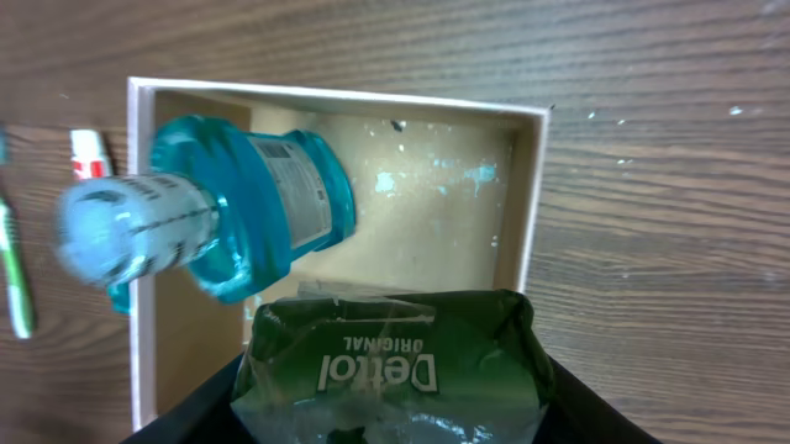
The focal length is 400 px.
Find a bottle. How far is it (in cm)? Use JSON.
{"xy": [240, 205], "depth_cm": 15.3}
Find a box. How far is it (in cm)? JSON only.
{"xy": [440, 156], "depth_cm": 26.2}
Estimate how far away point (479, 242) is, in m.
0.266
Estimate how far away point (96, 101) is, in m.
0.309
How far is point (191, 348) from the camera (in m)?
0.249
